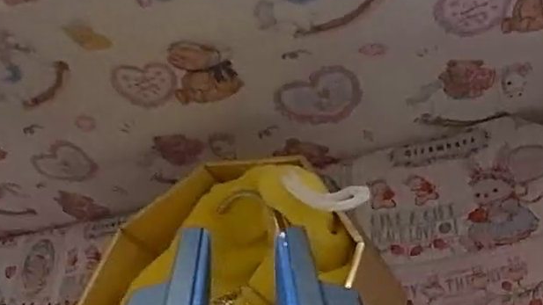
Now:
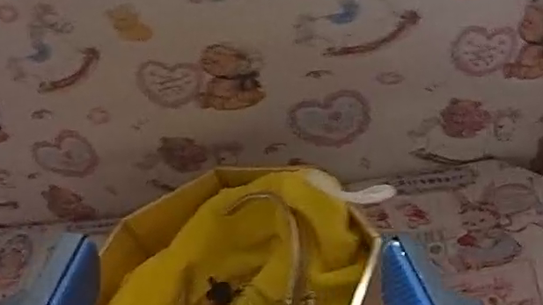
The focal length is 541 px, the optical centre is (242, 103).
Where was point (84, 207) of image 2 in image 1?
[97, 208]
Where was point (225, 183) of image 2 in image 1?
[217, 178]
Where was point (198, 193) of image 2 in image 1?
[190, 193]
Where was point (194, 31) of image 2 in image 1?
[151, 32]
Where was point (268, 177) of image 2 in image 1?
[252, 173]
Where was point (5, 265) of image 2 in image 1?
[32, 271]
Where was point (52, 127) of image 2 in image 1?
[44, 139]
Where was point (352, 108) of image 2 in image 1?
[340, 83]
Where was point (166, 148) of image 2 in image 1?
[160, 146]
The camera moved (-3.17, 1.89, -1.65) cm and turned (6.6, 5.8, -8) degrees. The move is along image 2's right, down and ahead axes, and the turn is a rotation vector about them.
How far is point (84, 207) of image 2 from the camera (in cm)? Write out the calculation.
Match in image 1: (97, 208)
Lens distortion: too large to triangulate
Estimated depth ≈ 29.1 cm
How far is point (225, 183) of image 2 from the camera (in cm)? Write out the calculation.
Match in image 1: (217, 178)
Lens distortion: small
With the camera's turn undone = (217, 178) rotated by (-6.6, -5.8, 8) degrees = (146, 236)
Parallax in x = 146 - 225 = -79 px
Pixels from centre = 146 - 242 = -96 px
Depth = (focal length · move right - pixels from centre · move ahead) / parallax = (541 · (-3.17) - (-96) · (-1.65)) / (-79) = (-1714.97 - 158.4) / (-79) = -1873.37 / (-79) = 23.7 cm
